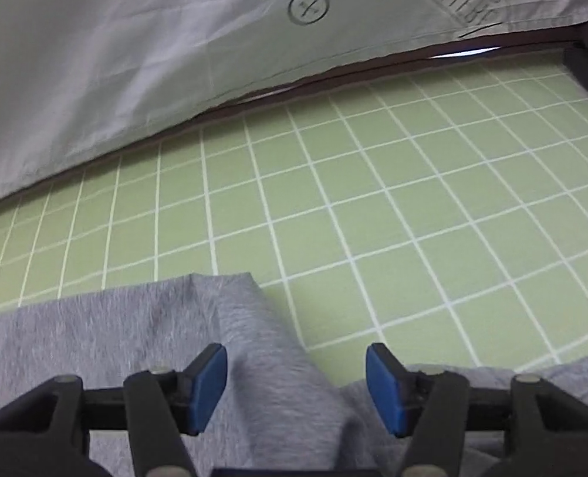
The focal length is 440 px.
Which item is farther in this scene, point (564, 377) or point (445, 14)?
point (445, 14)

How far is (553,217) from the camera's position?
0.754ft

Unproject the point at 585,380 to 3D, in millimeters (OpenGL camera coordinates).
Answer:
(127, -62, -151)

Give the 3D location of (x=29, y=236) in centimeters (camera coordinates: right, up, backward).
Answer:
(-21.8, 0.2, -31.3)

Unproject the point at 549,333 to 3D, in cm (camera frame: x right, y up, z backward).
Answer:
(12.5, -4.6, -18.4)

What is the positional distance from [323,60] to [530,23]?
193mm

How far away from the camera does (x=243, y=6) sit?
0.27 m

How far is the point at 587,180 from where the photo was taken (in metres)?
0.24

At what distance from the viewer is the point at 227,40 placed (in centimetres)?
28.2

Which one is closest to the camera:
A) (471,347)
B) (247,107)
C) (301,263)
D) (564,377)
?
(564,377)

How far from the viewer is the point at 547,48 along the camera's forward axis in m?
0.34

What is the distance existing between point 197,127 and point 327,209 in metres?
0.16

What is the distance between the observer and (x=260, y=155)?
0.32 meters

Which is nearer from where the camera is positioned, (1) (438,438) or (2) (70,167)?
(1) (438,438)

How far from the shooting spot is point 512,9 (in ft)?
0.99

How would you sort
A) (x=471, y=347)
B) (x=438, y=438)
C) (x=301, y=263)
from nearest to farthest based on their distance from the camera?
(x=438, y=438) → (x=471, y=347) → (x=301, y=263)

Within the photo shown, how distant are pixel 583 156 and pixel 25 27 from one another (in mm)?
419

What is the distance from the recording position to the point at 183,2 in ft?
0.87

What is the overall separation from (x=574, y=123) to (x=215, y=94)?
0.28 meters

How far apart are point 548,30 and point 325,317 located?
0.34 m

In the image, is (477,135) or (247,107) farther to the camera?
(247,107)

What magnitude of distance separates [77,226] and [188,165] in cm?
10.0

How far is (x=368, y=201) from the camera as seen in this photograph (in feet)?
0.88
